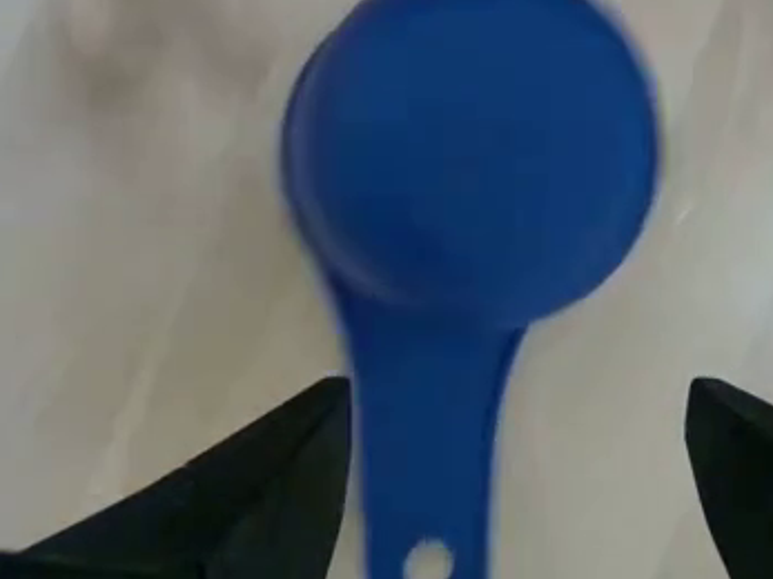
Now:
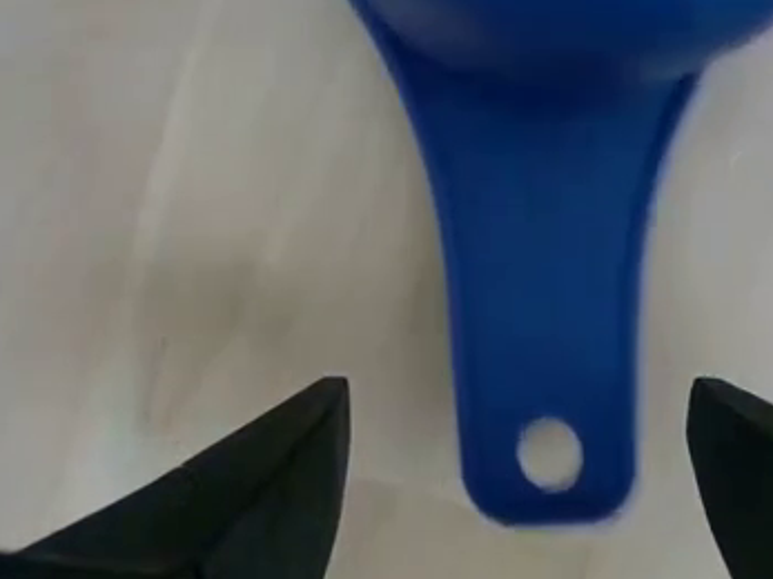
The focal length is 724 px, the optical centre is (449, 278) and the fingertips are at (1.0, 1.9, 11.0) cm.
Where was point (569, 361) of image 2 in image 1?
[444, 501]
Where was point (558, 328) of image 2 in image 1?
[433, 479]
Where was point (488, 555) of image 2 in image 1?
out of view
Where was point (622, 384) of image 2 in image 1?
[481, 520]
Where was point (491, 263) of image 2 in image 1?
[390, 431]
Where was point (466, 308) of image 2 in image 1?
[372, 462]
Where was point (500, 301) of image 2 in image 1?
[395, 458]
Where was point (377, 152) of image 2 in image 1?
[314, 343]
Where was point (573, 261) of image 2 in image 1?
[445, 431]
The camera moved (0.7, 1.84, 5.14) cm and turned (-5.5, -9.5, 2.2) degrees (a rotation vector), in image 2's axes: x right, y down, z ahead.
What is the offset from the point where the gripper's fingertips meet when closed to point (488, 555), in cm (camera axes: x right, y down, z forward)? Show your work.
Same point in image 1: out of view, so can't triangulate
Depth by eye ≈ 13.5 cm
Right of the camera = (x − centre x) × depth ÷ focal length = (488 − 449) × 13.5 ÷ 724 = 0.7 cm
Down from the camera = (y − centre y) × depth ÷ focal length = (555 − 278) × 13.5 ÷ 724 = 5.2 cm
From the fingertips = (right, down, depth) − fingertips = (0.7, 5.2, 13.5) − (1.0, 1.9, 11.0) = (-0.3, 3.3, 2.5) cm
Between the fingers? no
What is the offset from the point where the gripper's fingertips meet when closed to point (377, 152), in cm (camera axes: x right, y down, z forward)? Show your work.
Same point in image 1: (314, 343)
Lens distortion: small
Without the rotation = (314, 343) rotated by (5.5, 9.5, -2.2) degrees = (437, 275)
Shift in y = 275 − 152 = 123 px
Pixels from centre = 275 − 278 = -3 px
Depth = (focal length × move down − pixels from centre × move ahead) ÷ shift = (724 × 1.84 − (-3) × 5.14) ÷ 123 = (1332.16 − (-15.42)) ÷ 123 = 1347.58 ÷ 123 = 11.0 cm
Right of the camera = (x − centre x) × depth ÷ focal length = (377 − 449) × 11.0 ÷ 724 = -1.1 cm
Down from the camera = (y − centre y) × depth ÷ focal length = (152 − 278) × 11.0 ÷ 724 = -1.9 cm
From the fingertips = (right, down, depth) − fingertips = (-1.1, -1.9, 11.0) − (1.0, 1.9, 11.0) = (-2.1, -3.8, 0.0) cm
Between the fingers? no
